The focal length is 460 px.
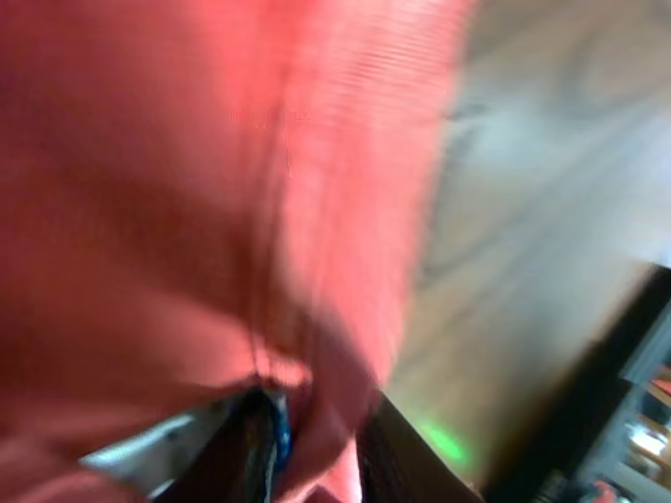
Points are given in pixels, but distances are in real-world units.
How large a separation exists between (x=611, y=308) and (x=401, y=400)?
205mm

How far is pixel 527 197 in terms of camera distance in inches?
7.13

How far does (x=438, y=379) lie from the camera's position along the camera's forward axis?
0.180 meters

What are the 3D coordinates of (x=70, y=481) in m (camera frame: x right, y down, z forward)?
(-0.055, 0.048, 0.091)

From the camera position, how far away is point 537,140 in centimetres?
17.3

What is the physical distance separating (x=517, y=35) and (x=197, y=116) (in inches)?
4.37

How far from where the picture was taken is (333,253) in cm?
12.1

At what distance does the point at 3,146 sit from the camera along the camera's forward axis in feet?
0.227

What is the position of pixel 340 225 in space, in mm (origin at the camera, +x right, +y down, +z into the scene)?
(1, -7, 120)

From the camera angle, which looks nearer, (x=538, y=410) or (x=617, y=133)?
(x=617, y=133)

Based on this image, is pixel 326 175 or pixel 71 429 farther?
pixel 326 175

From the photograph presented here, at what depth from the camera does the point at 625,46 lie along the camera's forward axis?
197 mm

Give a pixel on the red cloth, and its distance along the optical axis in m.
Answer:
(116,183), 0.081 m

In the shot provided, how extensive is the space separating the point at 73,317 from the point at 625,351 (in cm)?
31.1

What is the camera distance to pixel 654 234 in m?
0.314

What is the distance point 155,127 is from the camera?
0.270 feet

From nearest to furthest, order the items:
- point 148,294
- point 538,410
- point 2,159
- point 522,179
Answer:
point 2,159 → point 148,294 → point 522,179 → point 538,410

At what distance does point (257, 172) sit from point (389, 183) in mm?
43
